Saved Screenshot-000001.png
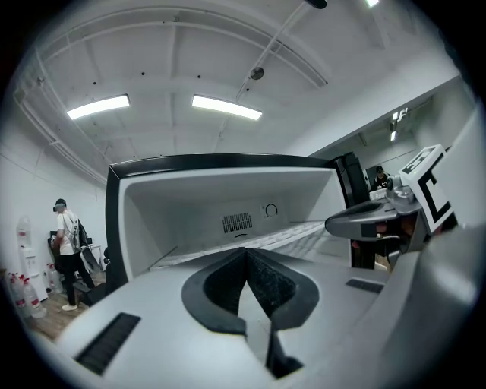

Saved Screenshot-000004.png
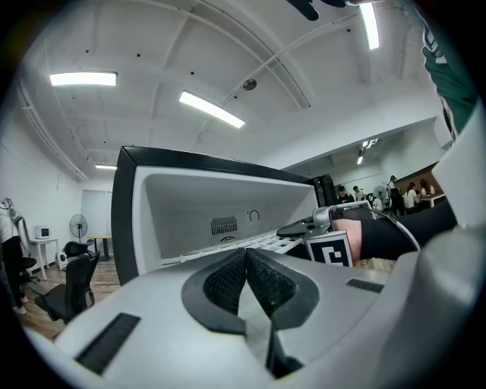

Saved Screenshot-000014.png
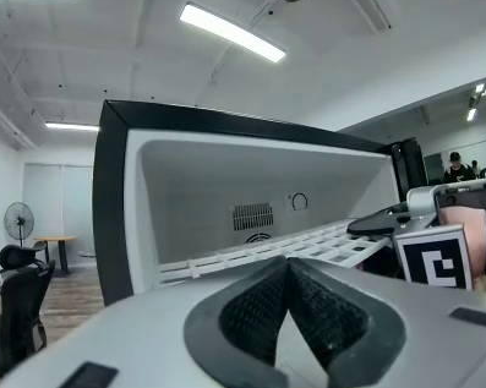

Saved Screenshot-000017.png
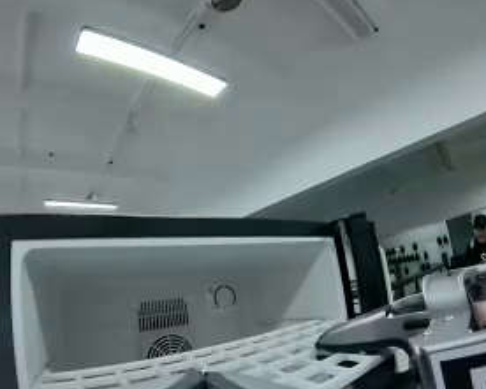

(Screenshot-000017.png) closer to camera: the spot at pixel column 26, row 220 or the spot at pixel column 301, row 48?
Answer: the spot at pixel column 26, row 220
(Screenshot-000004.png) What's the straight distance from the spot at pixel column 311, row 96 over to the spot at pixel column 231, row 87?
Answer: 1.83 m
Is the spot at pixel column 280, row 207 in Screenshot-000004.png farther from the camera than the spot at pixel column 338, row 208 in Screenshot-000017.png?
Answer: nope
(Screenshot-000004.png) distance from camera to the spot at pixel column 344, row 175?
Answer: 4.17 m
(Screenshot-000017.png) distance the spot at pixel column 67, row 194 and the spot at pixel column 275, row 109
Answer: 4.28 m
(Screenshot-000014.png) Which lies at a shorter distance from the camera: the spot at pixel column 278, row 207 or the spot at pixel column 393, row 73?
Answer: the spot at pixel column 278, row 207
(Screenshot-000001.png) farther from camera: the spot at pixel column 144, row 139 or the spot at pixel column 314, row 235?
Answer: the spot at pixel column 144, row 139
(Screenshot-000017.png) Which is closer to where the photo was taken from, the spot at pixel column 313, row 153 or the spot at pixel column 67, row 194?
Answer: the spot at pixel column 313, row 153
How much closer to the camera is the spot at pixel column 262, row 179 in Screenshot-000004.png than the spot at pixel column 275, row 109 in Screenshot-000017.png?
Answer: 3.23 m
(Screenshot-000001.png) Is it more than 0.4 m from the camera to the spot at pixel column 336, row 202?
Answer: nope
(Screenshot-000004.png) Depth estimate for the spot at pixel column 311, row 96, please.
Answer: 1.94 m
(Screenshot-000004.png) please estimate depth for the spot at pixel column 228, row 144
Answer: 3.87 m
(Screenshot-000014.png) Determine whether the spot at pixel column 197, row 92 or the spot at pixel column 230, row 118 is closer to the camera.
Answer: the spot at pixel column 230, row 118
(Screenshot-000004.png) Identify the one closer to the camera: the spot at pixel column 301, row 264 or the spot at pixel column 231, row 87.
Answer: the spot at pixel column 301, row 264
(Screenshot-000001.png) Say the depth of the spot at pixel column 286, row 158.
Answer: 0.17 m
